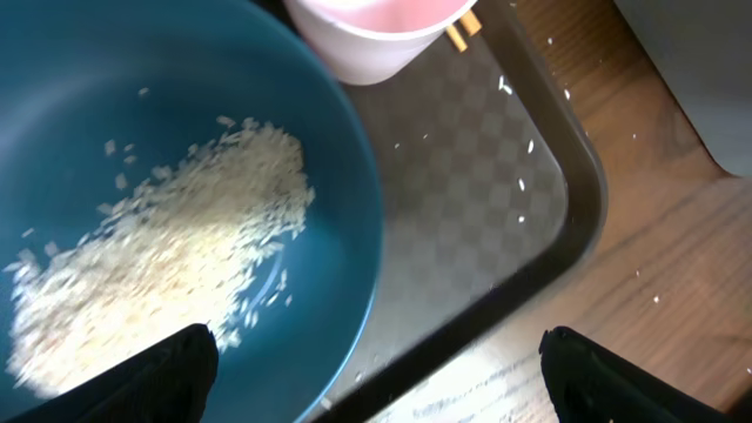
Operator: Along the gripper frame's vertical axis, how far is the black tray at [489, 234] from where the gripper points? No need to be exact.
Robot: down: 3 cm
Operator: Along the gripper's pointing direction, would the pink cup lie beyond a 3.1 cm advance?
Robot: yes
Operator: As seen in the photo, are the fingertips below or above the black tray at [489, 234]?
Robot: below
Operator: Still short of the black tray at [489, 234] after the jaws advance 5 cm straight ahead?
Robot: yes
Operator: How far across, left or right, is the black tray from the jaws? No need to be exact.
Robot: right: 6 cm
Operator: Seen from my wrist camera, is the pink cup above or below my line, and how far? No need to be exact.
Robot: up: 7 cm
